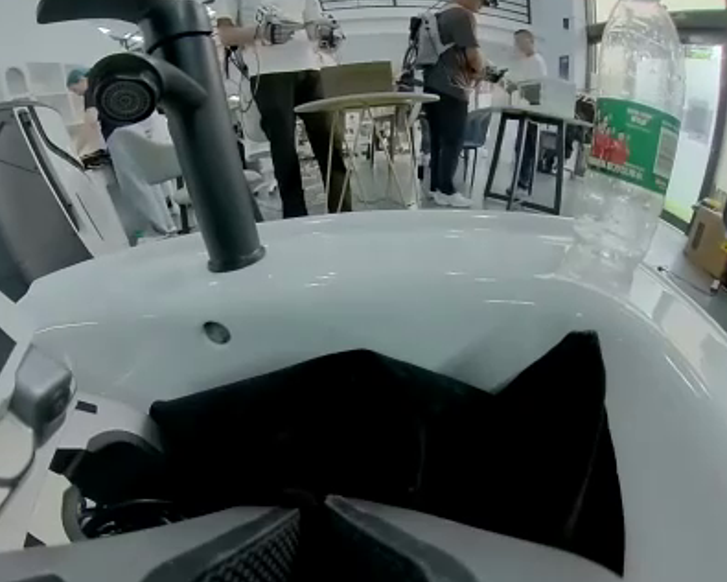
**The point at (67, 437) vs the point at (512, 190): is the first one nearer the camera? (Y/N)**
Y.

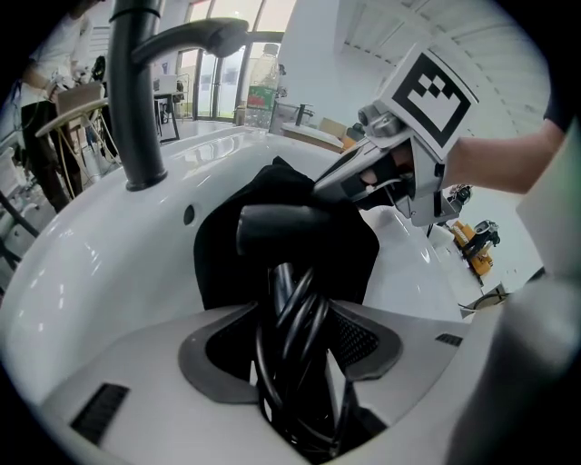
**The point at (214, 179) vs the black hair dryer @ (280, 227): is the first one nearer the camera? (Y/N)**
N.

